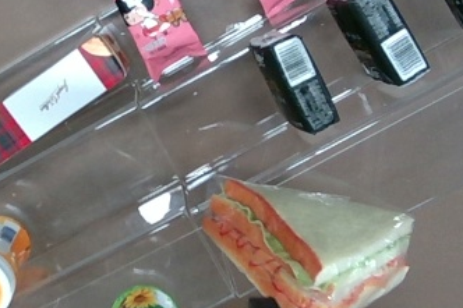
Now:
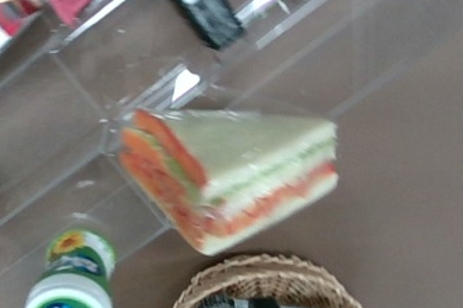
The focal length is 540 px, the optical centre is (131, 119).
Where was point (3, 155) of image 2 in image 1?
[59, 196]
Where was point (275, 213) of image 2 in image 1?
[361, 301]
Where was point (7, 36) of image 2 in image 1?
[105, 88]
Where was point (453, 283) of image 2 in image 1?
out of view
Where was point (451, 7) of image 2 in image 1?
out of view
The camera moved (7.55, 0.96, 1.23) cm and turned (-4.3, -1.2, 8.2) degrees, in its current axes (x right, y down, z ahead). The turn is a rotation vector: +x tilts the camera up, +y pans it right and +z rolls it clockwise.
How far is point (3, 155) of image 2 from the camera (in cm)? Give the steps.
In image 1: (59, 196)
Lens distortion: small
Without the rotation = (59, 196) rotated by (4.3, 1.2, -8.2) degrees = (80, 164)
Parallax in x = 80 − 3 = 77 px
Pixels from centre = 80 − 131 = -51 px
Depth = (focal length × move right − pixels from centre × move ahead) / parallax = (540 × 7.55 − (-51) × 1.23) / 77 = (4077 − (-62.73)) / 77 = 4139.73 / 77 = 53.8 cm
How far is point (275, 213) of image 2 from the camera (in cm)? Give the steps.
In image 1: (361, 301)
Lens distortion: small
Without the rotation = (361, 301) rotated by (4.3, 1.2, -8.2) degrees = (390, 224)
Parallax in x = 390 − 275 = 115 px
Pixels from centre = 390 − 131 = 259 px
Depth = (focal length × move right − pixels from centre × move ahead) / parallax = (540 × 7.55 − 259 × 1.23) / 115 = (4077 − 318.57) / 115 = 3758.43 / 115 = 32.7 cm
